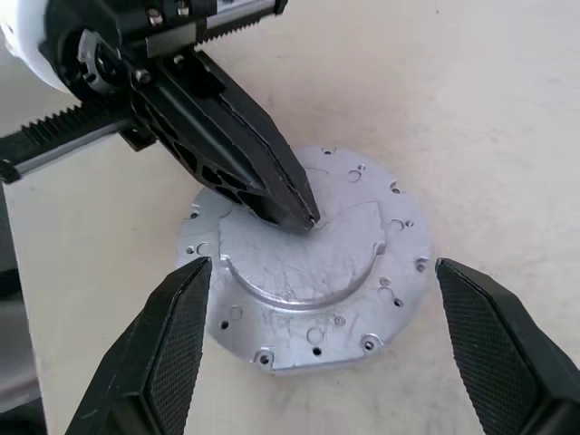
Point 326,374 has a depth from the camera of 13.7 cm.
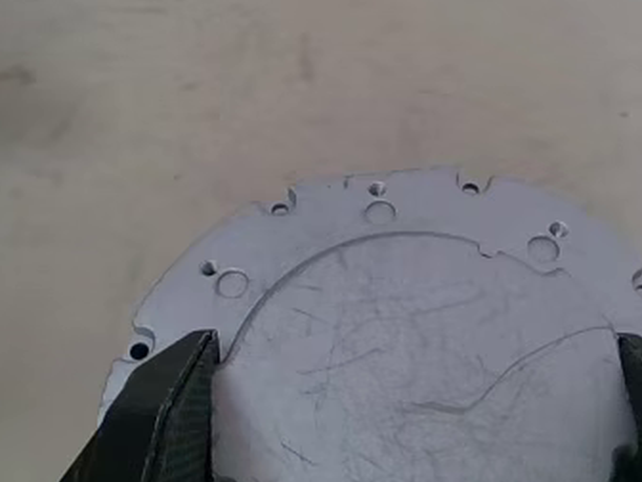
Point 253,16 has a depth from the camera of 20.5 cm.
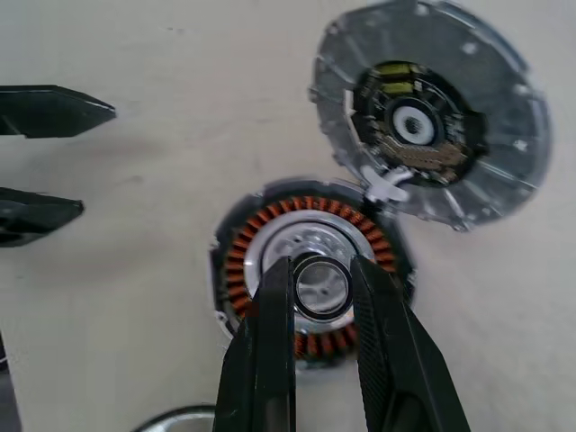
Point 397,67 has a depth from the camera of 12.3 cm.
